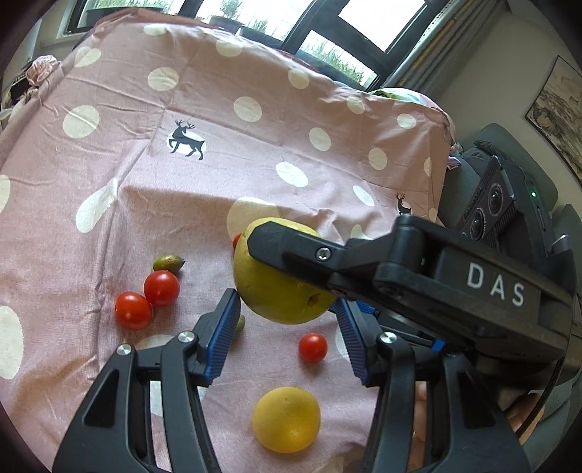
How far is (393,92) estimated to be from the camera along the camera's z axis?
637mm

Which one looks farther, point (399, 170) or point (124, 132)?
point (399, 170)

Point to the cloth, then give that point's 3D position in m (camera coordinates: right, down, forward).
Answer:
[182,218], at (-0.114, -0.020, 0.212)

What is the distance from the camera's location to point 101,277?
4.94 inches

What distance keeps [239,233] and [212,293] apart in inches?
3.07

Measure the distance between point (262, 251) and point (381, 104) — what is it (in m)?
0.73

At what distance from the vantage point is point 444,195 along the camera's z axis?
70.8 cm

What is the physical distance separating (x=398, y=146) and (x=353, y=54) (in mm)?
869

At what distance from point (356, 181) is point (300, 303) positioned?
493 mm

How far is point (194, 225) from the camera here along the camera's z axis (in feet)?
0.72

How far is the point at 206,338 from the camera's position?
0.08 meters

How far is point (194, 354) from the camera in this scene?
7.2 cm

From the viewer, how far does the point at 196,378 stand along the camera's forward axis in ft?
0.21

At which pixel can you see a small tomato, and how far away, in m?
[313, 348], 0.187 m

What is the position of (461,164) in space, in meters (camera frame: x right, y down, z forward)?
(0.752, -0.329, 0.740)

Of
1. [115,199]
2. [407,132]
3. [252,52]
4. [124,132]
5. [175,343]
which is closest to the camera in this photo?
[175,343]

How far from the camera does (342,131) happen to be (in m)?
0.55

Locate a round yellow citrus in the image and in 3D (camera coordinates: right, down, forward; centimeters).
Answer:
[286, 418], at (-0.3, 11.9, 11.2)

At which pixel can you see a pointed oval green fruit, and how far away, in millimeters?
(168, 262), 177 millimeters

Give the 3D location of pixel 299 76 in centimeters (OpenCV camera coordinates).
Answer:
(2.0, -42.1, 47.0)

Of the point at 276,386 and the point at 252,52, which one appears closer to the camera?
the point at 276,386
